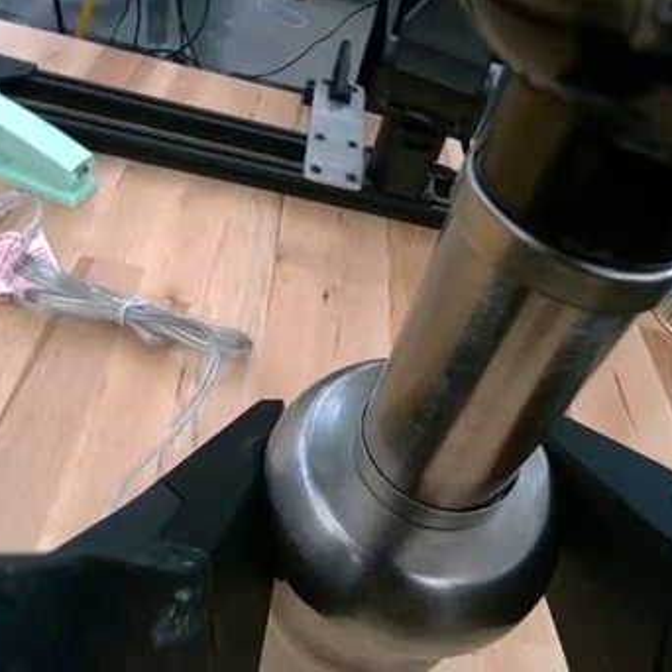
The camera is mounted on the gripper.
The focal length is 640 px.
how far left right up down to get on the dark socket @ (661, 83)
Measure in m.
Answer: 0.010 metres to the right; 0.056 metres up
